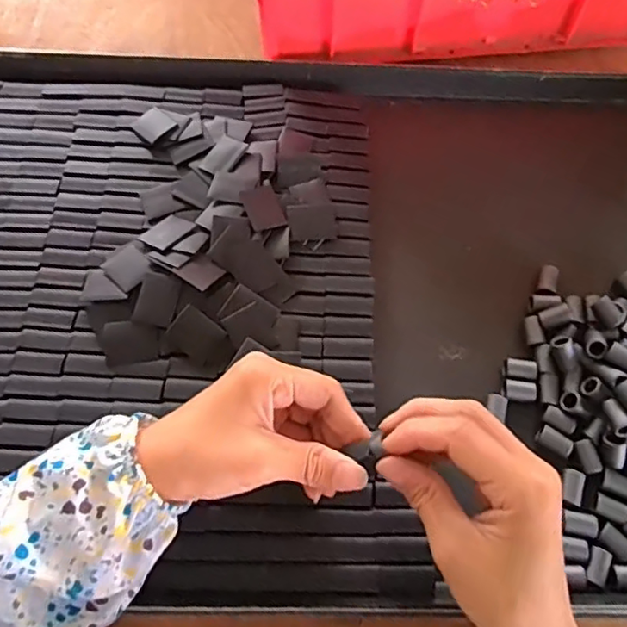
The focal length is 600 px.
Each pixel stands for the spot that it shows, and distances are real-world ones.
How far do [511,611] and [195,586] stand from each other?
0.557 ft

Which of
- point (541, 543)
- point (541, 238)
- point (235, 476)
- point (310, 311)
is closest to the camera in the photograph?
point (541, 543)

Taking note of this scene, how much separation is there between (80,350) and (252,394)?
146 mm

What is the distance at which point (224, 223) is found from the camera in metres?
0.41

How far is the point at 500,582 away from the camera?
0.911 feet

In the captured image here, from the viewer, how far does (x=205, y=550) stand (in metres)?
0.35

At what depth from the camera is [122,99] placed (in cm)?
47.2

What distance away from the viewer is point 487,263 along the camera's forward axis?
439mm

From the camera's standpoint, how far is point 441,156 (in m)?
0.46

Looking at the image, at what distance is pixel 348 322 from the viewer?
404mm

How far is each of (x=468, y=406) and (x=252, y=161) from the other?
0.24 metres

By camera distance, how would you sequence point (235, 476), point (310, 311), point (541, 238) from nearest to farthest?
point (235, 476) < point (310, 311) < point (541, 238)

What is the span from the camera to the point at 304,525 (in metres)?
0.36

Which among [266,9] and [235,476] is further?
[266,9]

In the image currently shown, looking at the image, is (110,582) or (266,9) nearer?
(110,582)

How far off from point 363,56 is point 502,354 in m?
0.27

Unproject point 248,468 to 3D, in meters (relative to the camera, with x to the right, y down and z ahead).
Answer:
(-0.031, 0.076, 0.308)

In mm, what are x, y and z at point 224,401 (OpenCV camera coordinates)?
(-44, 44, 313)

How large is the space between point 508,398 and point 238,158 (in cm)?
25.6

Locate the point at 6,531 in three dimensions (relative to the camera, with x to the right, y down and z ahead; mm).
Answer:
(-140, 99, 293)

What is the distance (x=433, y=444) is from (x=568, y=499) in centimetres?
12.5

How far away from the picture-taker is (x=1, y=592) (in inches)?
11.51

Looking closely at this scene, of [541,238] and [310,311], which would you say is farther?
[541,238]
